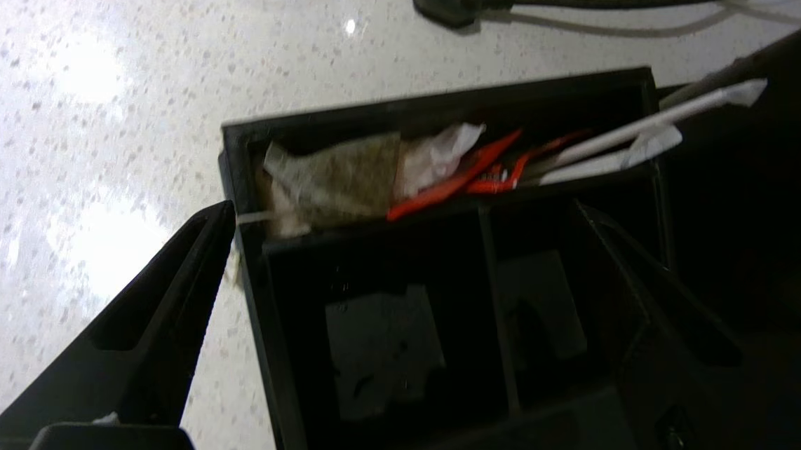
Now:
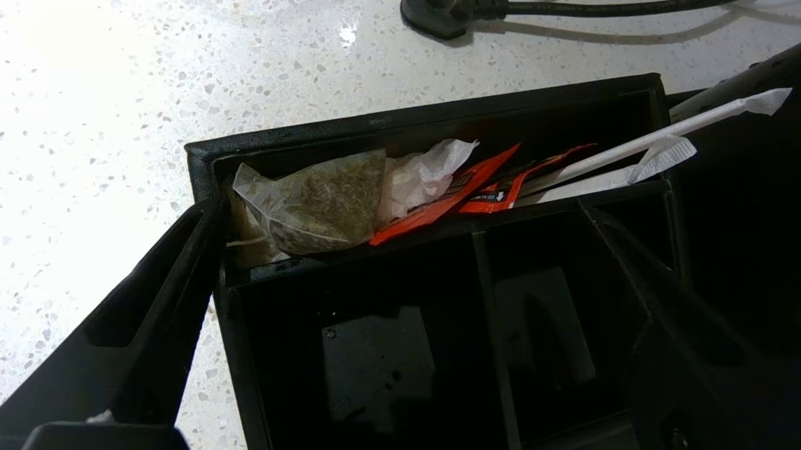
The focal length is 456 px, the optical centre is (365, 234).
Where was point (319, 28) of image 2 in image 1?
[335, 14]
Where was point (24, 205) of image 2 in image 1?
[58, 172]
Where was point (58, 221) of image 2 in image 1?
[90, 188]
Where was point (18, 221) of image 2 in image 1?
[53, 186]
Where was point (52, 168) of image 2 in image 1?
[85, 138]
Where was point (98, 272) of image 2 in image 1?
[127, 236]
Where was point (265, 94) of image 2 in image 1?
[284, 75]
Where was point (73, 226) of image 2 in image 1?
[104, 192]
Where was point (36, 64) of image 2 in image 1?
[69, 41]
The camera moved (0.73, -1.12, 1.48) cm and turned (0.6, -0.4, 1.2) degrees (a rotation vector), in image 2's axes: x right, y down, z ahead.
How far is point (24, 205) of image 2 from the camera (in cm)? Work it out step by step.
In image 1: (58, 172)
Lens distortion: small
Corrected for the turn = (58, 172) rotated by (-0.6, 0.4, -1.2) degrees = (62, 184)
Shift in x = 62 - 24 = 38 px
Pixels from centre = 62 - 365 = -303 px
Depth = (focal length * move right - pixels from centre * move ahead) / shift = (456 * 0.73 - (-303) * 1.48) / 38 = (332.88 - (-448.44)) / 38 = 781.32 / 38 = 20.6 cm
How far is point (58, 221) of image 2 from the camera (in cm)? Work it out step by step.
In image 1: (90, 188)
Lens distortion: small
Corrected for the turn = (90, 188) rotated by (-0.6, 0.4, -1.2) degrees = (94, 199)
Shift in x = 94 - 58 = 36 px
Pixels from centre = 94 - 365 = -271 px
Depth = (focal length * move right - pixels from centre * move ahead) / shift = (456 * 0.73 - (-271) * 1.48) / 36 = (332.88 - (-401.08)) / 36 = 733.96 / 36 = 20.4 cm
